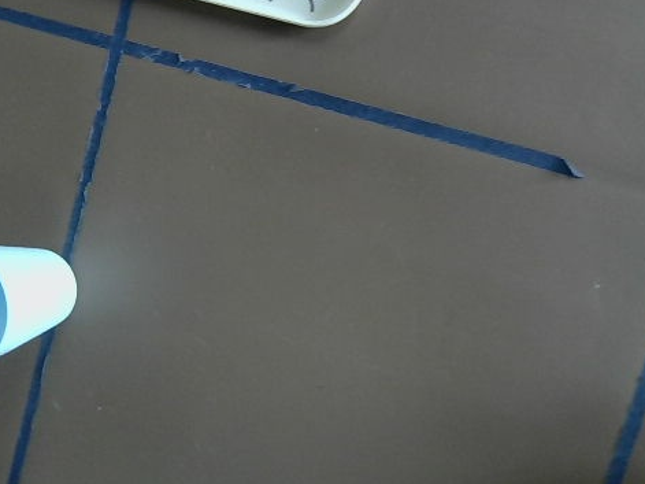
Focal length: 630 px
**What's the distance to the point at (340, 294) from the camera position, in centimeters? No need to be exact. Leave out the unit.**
42

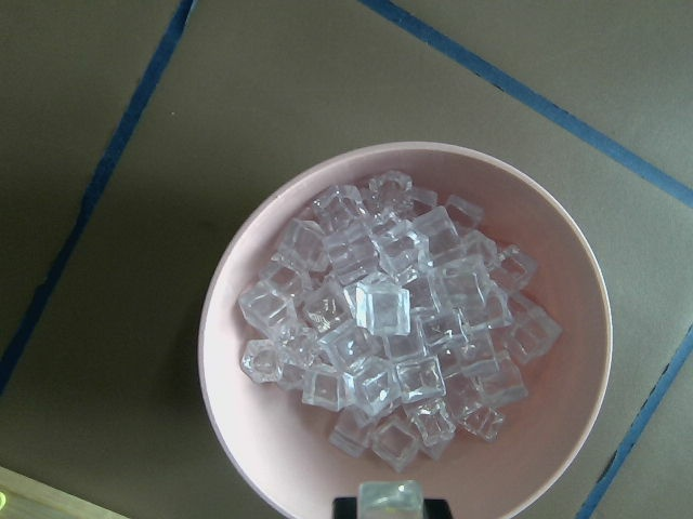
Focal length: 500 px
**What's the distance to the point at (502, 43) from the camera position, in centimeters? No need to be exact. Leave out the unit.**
32

